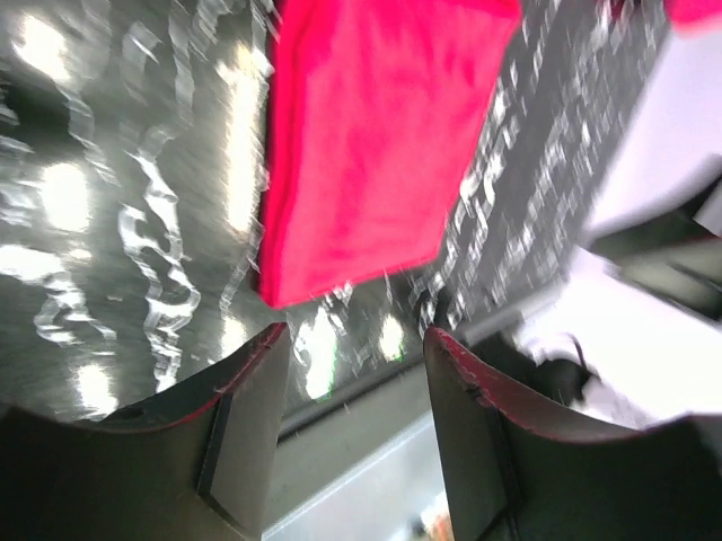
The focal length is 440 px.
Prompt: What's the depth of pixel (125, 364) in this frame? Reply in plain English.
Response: From where the picture was taken, pixel (125, 364) is about 24.3 centimeters away.

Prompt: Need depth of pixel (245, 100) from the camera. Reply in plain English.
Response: The photo places pixel (245, 100) at a depth of 22.2 centimeters.

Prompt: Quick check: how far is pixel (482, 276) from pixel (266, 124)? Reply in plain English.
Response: Measured in 3D, the distance from pixel (482, 276) to pixel (266, 124) is 37.7 centimeters.

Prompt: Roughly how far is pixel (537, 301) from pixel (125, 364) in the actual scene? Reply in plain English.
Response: Between pixel (537, 301) and pixel (125, 364), the distance is 68.8 centimeters.

